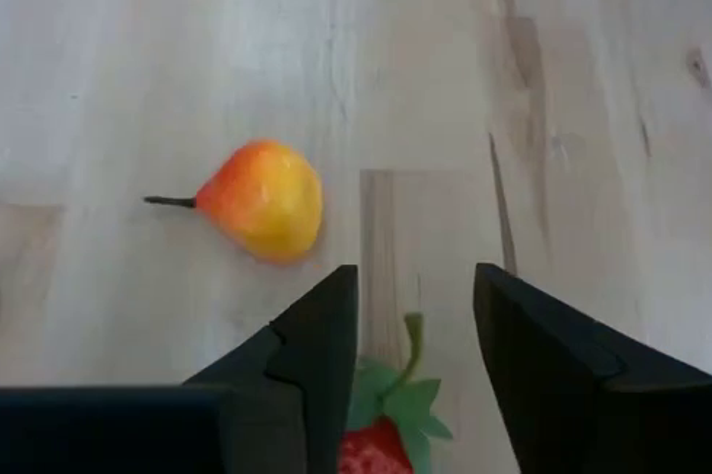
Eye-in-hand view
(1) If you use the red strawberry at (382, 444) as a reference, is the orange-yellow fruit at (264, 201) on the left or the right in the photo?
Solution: left
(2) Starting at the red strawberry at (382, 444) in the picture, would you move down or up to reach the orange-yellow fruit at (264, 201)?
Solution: up
